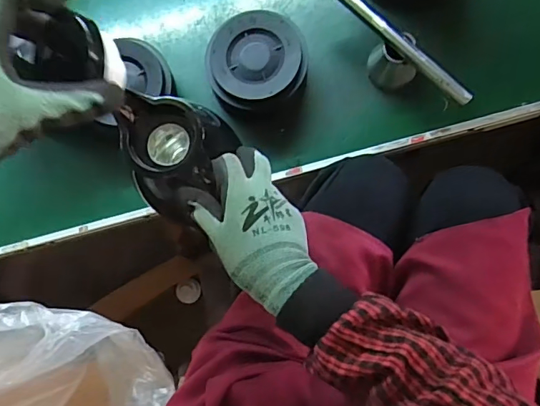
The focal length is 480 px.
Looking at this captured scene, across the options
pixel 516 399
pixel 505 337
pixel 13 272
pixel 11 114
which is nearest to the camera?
pixel 11 114

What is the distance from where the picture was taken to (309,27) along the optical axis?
63.0cm

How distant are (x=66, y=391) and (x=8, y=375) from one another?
0.076 meters

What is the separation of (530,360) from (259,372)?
324 mm

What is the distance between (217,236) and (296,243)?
6.9 centimetres

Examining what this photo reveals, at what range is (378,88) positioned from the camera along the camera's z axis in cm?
61.6

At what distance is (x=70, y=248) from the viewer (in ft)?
4.938

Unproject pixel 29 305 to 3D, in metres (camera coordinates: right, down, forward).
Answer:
(-0.311, 0.133, 0.596)

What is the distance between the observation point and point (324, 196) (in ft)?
1.921

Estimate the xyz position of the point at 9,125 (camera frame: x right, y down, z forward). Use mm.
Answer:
(-157, -47, 281)

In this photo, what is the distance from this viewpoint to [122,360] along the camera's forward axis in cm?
68.3

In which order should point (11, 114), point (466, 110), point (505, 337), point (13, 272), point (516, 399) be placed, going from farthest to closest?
point (13, 272) > point (466, 110) > point (505, 337) > point (516, 399) > point (11, 114)

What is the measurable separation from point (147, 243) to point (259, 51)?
41.10 inches

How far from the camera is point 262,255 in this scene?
1.286 feet

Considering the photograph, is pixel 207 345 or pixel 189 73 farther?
pixel 189 73

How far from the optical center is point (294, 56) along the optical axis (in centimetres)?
56.5

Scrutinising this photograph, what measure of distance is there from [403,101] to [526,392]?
37.7 centimetres

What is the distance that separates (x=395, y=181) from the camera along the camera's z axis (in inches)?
22.07

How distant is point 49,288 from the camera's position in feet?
4.987

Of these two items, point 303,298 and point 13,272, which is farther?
point 13,272

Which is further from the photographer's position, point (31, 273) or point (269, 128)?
point (31, 273)

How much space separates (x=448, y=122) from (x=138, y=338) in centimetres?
47.7

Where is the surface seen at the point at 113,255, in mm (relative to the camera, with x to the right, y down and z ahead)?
(-509, 172, 1517)
